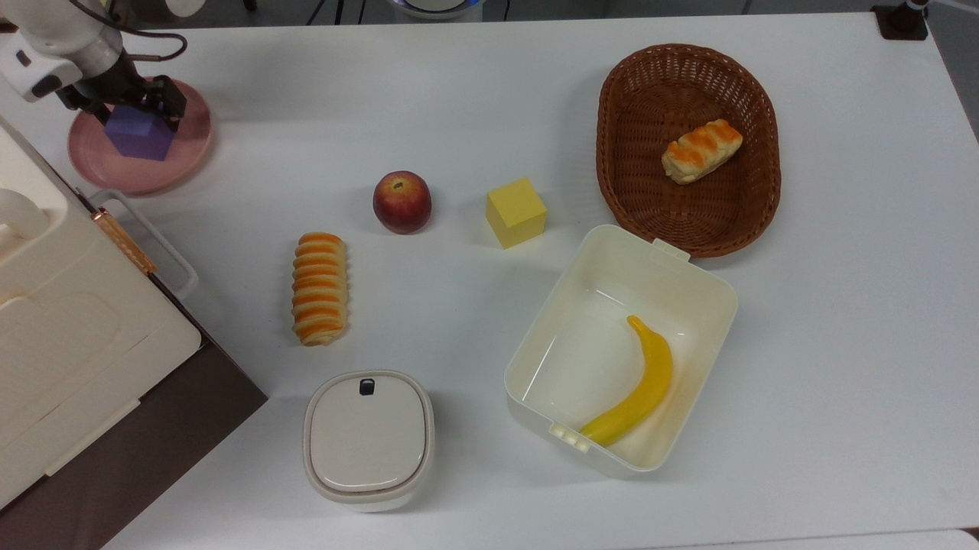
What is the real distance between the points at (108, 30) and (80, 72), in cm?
5.8
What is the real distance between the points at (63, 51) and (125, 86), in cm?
10.0
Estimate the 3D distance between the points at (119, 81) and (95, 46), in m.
0.075
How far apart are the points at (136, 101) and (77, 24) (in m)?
0.163
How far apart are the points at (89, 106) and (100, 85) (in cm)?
11.1
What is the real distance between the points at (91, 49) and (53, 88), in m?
0.066
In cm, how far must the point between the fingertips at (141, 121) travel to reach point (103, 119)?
4.7
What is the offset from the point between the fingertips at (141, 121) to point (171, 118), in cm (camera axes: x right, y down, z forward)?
5.2, 0.1, -2.4
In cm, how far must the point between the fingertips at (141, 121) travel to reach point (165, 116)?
6.6
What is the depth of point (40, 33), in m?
0.697
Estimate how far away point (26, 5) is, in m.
0.654
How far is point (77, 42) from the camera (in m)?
0.722
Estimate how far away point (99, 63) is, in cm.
76.2
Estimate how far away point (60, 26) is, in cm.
69.4
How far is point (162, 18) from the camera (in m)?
0.708
